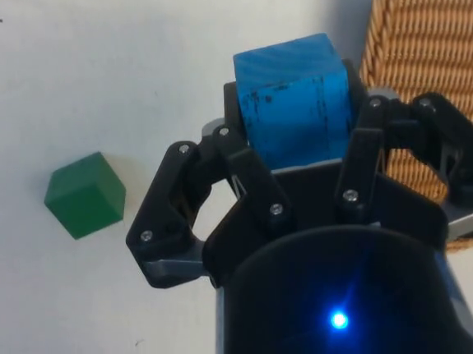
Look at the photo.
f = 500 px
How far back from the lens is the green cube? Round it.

43cm

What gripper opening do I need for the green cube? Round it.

7cm

